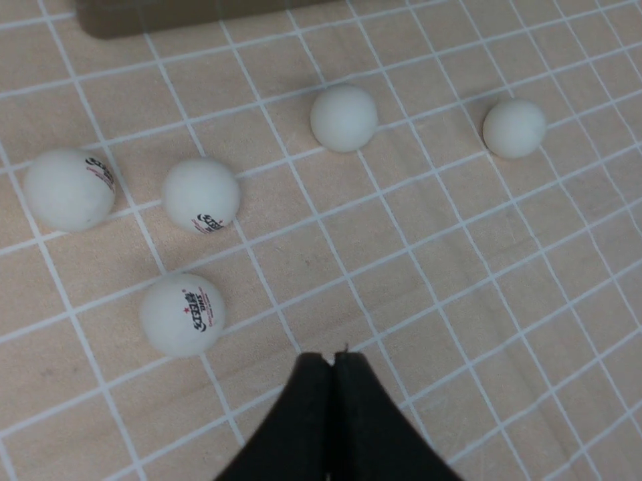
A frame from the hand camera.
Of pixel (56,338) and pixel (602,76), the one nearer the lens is pixel (56,338).
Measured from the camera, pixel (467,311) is 383mm away.
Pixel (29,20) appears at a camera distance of 334mm.
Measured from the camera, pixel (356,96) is 356mm away.
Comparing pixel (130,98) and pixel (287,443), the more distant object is pixel (130,98).
